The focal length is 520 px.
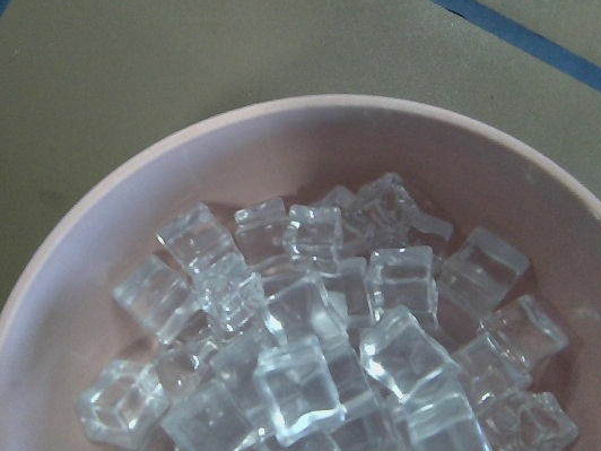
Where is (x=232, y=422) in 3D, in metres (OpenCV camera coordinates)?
(-0.023, 0.065, 0.173)

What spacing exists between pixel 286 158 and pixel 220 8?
0.362 feet

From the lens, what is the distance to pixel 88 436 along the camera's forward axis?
7.47 inches

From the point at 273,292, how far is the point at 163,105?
11.3 cm

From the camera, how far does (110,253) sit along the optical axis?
0.172 metres

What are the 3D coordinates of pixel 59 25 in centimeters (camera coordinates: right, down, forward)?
(-11.4, -9.5, 24.5)

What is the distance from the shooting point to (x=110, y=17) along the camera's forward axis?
0.246m

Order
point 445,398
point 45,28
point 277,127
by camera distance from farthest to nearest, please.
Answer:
point 45,28 > point 445,398 > point 277,127

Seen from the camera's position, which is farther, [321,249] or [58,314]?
[321,249]

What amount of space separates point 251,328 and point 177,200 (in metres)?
0.051

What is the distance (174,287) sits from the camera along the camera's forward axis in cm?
19.3

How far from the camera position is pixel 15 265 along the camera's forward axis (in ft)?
0.790

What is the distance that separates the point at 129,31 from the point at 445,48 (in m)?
0.149

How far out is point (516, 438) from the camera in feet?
0.619

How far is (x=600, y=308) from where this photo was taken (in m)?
0.166

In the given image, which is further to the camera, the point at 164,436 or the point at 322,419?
the point at 164,436

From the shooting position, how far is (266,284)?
0.617 feet

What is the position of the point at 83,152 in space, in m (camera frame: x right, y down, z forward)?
(-0.102, -0.034, 0.243)

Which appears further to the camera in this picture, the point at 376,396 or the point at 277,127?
the point at 376,396

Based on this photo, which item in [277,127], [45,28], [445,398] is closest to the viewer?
[277,127]

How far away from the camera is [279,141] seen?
0.539ft

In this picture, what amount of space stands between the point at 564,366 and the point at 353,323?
7.8cm

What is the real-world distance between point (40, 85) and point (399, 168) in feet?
0.573
